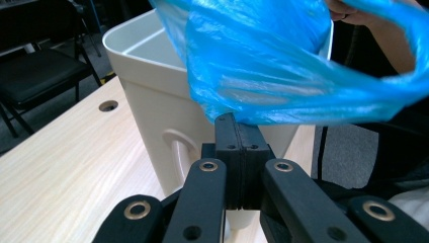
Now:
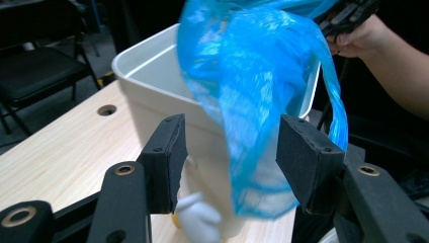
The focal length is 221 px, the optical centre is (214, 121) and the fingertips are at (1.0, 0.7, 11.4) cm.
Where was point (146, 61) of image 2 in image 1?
[145, 38]
